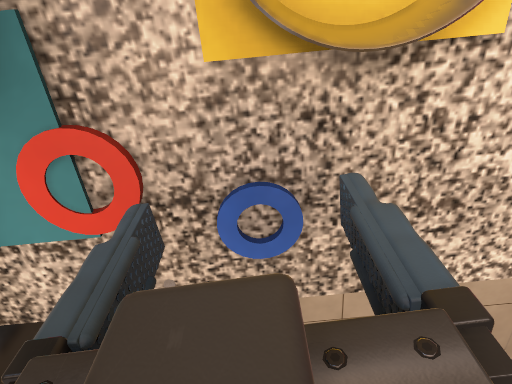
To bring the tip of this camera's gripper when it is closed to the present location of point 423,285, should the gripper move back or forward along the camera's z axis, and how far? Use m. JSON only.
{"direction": "back", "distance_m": 0.072}

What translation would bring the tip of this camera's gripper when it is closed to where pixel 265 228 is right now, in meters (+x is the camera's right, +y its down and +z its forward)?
(0.013, 0.022, 0.125)

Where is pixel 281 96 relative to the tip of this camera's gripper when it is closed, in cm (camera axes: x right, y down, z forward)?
(2.3, -8.0, 7.3)

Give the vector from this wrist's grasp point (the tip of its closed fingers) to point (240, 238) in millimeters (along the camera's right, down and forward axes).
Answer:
(-9, 30, 119)

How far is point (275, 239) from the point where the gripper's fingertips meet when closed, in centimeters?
12.7

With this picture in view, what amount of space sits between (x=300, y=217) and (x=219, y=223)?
69 mm

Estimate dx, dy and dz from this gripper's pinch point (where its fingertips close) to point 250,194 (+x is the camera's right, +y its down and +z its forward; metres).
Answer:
(0.000, -0.008, 0.100)

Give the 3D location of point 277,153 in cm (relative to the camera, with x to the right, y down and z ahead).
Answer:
(1.7, -3.0, 25.1)

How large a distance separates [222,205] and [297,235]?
71 millimetres

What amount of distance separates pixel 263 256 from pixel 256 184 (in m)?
0.071

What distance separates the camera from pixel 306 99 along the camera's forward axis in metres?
0.232

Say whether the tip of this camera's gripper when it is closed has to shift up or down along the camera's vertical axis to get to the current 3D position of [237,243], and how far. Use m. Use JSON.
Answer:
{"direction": "down", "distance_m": 0.035}

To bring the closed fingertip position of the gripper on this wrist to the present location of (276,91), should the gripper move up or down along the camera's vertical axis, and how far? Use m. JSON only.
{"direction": "up", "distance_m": 0.083}

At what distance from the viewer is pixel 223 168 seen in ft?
0.837

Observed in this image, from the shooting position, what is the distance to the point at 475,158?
0.851ft

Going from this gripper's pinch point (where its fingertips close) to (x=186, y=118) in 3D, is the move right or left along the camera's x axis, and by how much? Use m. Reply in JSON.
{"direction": "left", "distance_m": 0.047}

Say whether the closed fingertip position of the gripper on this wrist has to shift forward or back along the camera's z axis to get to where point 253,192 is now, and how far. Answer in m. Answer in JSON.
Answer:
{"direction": "forward", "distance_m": 0.099}

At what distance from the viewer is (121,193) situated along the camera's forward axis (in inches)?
9.91

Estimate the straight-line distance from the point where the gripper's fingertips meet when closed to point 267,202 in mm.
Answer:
105

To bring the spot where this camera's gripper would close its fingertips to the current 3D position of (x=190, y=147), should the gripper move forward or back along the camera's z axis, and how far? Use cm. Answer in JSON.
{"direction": "forward", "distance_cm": 8.8}
